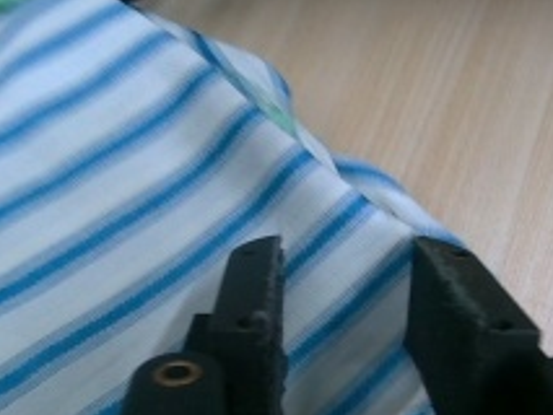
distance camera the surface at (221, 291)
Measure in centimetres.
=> 8 centimetres
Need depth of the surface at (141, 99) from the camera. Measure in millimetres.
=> 103 millimetres
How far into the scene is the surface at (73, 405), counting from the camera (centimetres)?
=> 9 centimetres
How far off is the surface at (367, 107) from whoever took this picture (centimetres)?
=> 17 centimetres
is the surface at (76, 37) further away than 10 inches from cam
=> No
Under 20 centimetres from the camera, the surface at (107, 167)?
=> Yes
